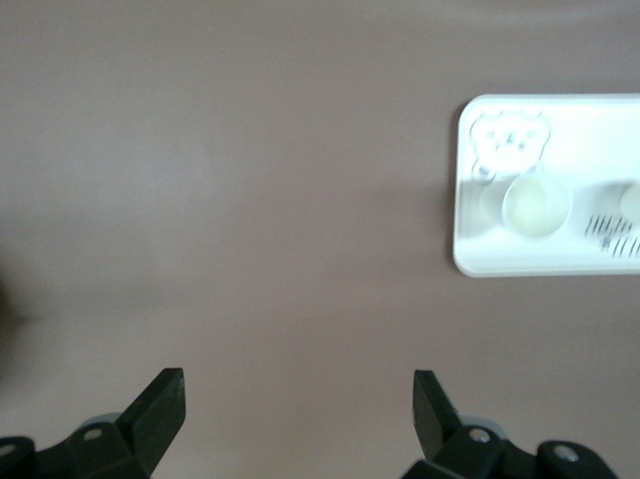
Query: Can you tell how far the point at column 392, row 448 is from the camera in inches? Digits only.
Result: 21.3
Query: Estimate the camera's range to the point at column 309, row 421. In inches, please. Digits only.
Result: 21.0
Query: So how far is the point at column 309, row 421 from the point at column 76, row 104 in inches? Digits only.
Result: 19.7
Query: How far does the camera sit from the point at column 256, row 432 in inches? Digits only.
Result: 21.0
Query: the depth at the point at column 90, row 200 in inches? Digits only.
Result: 18.9
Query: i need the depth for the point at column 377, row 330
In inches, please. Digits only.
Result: 20.3
